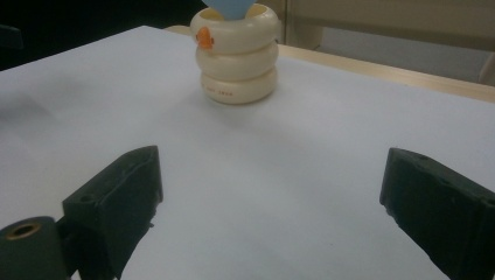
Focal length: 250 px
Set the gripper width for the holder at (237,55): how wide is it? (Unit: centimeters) I'd estimate 9.7 centimeters.
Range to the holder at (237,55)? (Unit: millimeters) Roughly 280 millimeters.
